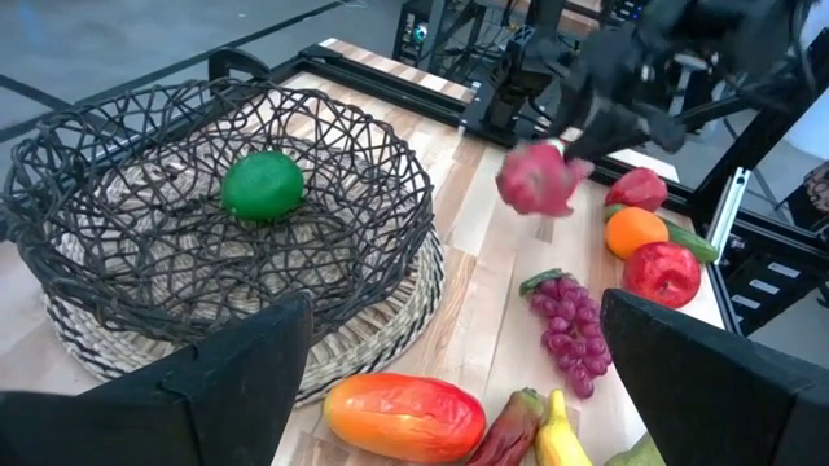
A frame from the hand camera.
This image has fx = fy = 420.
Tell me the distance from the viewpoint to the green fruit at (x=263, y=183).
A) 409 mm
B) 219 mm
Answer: A) 409 mm
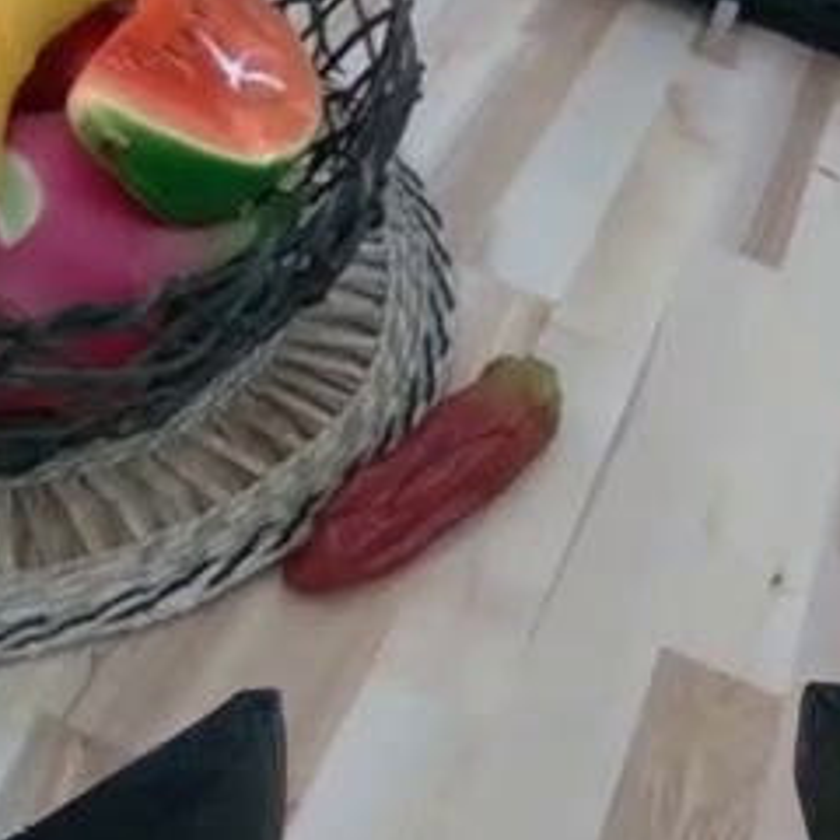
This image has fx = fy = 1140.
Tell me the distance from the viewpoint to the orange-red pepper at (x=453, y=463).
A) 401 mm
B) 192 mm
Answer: A) 401 mm
